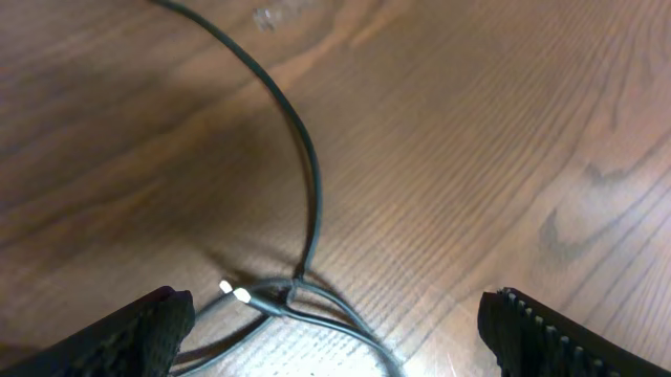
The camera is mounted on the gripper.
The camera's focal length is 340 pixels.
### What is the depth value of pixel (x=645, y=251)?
Its depth is about 10.6 inches.

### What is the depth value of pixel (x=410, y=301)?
Its depth is about 8.1 inches.

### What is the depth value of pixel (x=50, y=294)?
Its depth is about 6.1 inches.

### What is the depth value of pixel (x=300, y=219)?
Its depth is about 7.6 inches.

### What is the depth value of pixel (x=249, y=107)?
Its depth is about 7.6 inches.

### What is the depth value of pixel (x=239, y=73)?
Its depth is about 7.7 inches.

